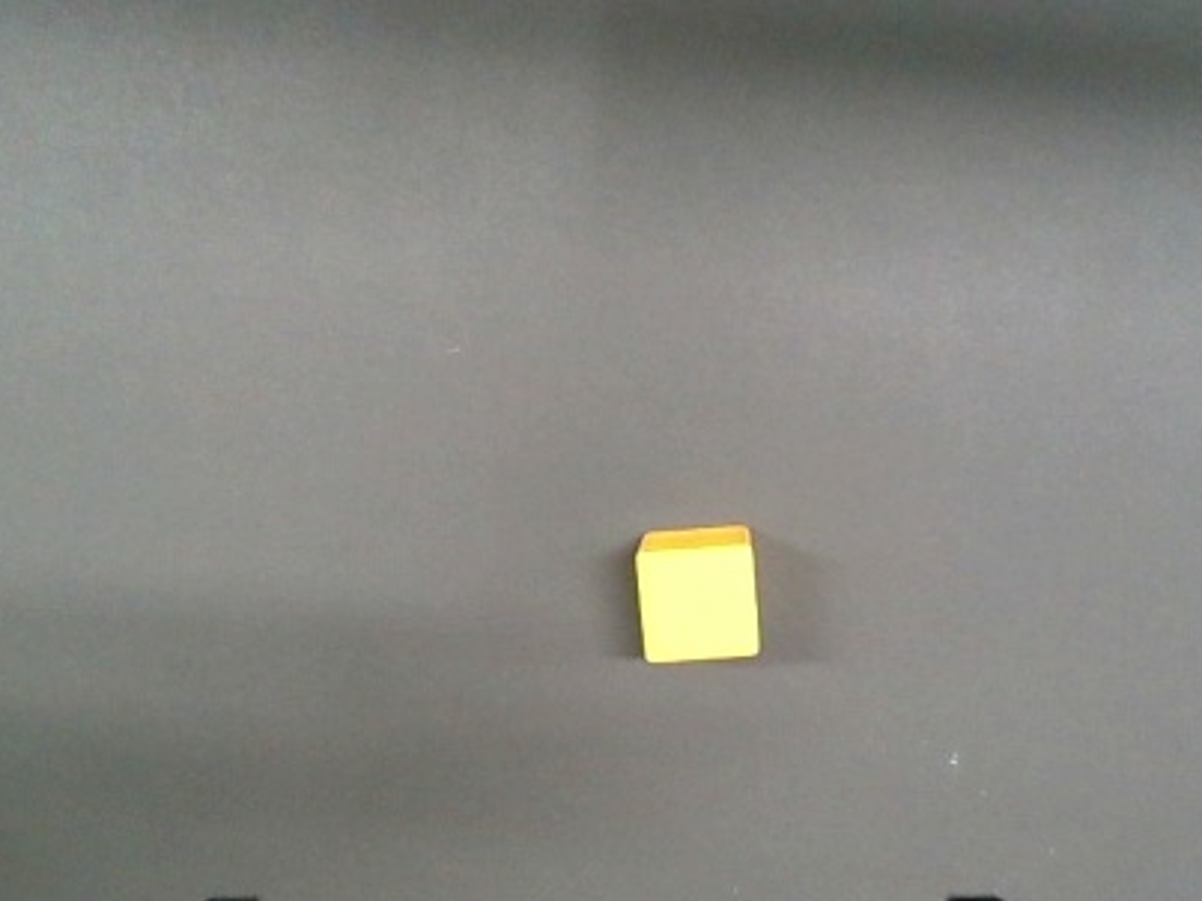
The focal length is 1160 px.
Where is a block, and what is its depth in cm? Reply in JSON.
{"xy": [696, 598], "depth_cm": 49.5}
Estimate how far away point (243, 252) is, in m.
0.533
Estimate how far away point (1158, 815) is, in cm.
55.8
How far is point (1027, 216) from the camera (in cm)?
51.7
